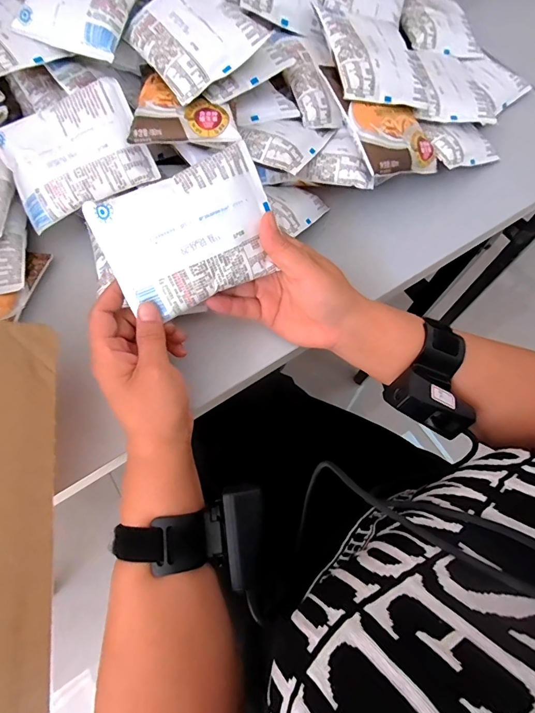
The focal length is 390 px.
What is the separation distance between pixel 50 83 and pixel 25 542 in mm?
399

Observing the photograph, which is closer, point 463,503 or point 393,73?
point 463,503

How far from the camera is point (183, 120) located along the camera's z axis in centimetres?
33.4

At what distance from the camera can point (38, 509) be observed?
0.846 ft

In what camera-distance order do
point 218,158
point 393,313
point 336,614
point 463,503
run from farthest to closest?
1. point 393,313
2. point 218,158
3. point 463,503
4. point 336,614

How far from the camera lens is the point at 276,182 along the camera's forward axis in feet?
1.283

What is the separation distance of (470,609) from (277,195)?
345mm

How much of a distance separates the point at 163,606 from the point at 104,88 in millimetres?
422

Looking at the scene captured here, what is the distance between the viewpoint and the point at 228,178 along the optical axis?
28.9cm

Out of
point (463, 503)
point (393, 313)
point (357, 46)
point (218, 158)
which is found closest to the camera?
point (463, 503)

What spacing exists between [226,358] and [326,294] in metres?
0.111

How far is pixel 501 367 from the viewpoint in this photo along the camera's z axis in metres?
0.327

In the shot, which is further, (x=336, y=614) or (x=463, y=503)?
(x=463, y=503)

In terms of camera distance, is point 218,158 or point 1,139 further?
point 1,139

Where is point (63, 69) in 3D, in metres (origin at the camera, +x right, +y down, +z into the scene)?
(-0.191, -0.269, 0.361)

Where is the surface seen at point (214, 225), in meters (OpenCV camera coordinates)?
(-0.040, -0.098, 0.289)

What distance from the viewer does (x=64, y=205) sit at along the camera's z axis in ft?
1.164

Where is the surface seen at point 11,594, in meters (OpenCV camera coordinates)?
(-0.158, 0.146, 0.237)

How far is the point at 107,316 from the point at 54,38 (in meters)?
0.269

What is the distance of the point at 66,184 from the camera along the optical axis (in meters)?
0.347

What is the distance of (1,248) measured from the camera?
0.358m

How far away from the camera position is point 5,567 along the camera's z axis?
0.240 m

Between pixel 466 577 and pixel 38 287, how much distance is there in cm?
41.6
